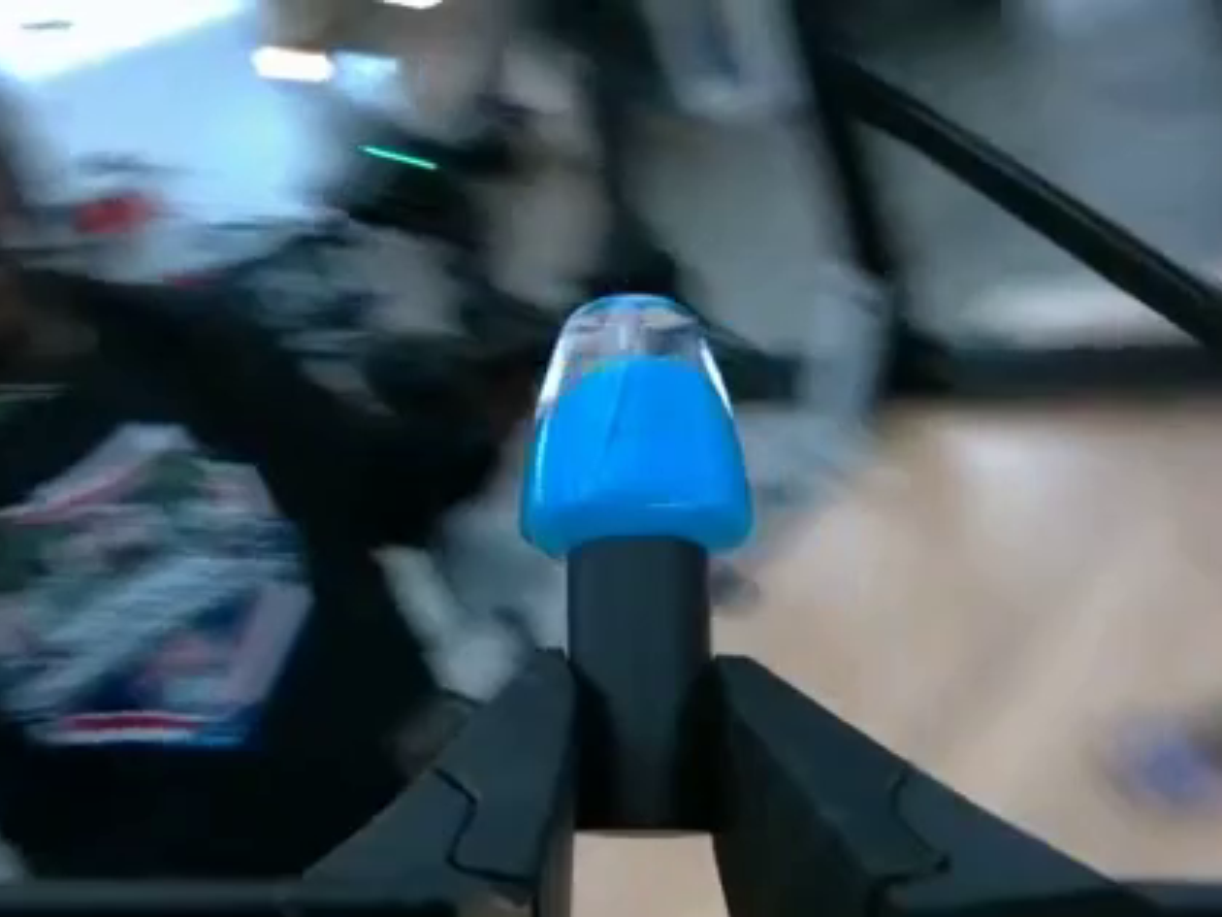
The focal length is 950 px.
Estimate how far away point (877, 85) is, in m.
0.565
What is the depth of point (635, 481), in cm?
10.0
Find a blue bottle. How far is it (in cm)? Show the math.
Position in the image: (635, 475)
Edge pixels: (537, 426), (732, 422)
Size in pixels = √((732 − 537)² + (426 − 422)²) = 195 px
Real size ≈ 2.2 cm
Distance from the camera = focal length × real size ÷ size in pixels = 950 × 2.2 ÷ 195 = 10.7 cm
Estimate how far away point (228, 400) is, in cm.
63.1
